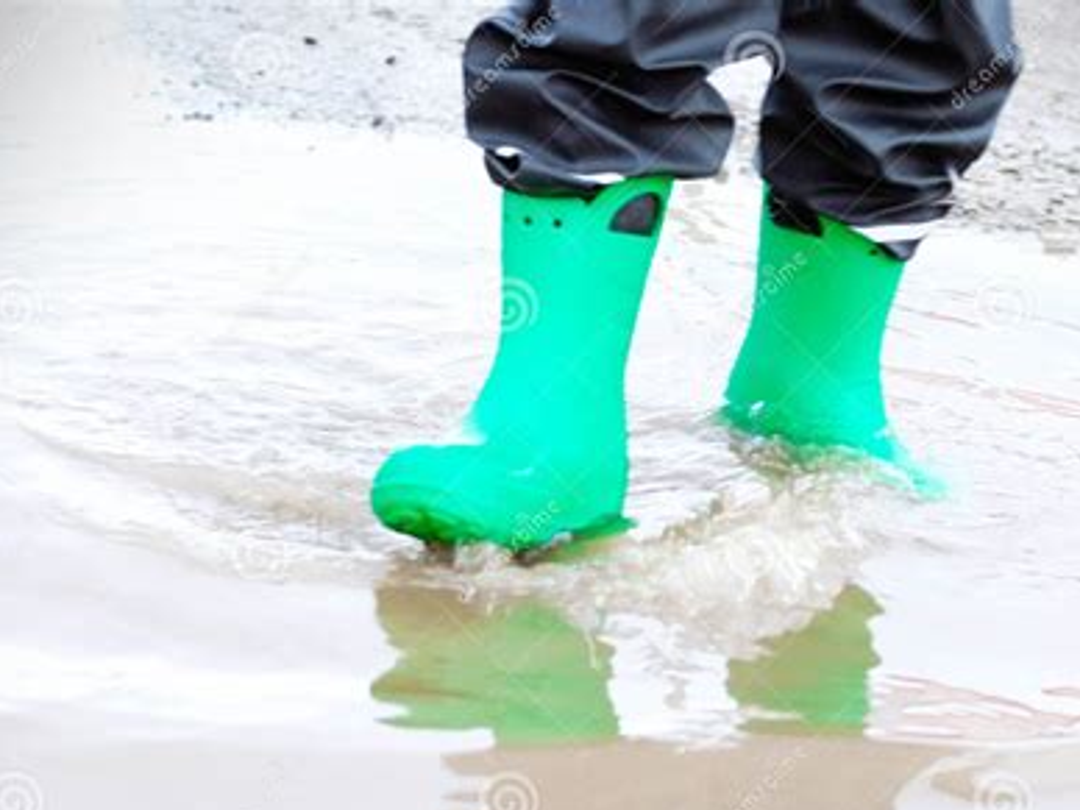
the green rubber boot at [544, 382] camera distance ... 1.7m.
